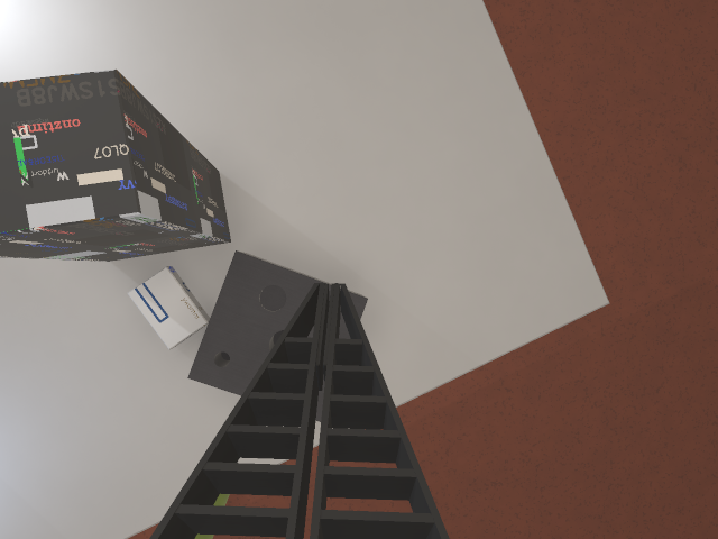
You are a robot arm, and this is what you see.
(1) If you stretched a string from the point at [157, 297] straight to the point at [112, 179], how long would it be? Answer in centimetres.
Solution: Roughly 17.2 cm
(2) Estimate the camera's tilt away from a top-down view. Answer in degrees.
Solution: Roughly 6 deg
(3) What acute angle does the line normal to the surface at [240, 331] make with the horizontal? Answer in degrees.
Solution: Roughly 90 deg
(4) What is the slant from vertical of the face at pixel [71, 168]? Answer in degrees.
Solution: Roughly 90 deg
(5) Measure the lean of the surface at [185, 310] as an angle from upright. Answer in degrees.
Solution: Roughly 90 deg
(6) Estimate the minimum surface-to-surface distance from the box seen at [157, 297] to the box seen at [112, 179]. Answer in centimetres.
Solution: Roughly 1.2 cm
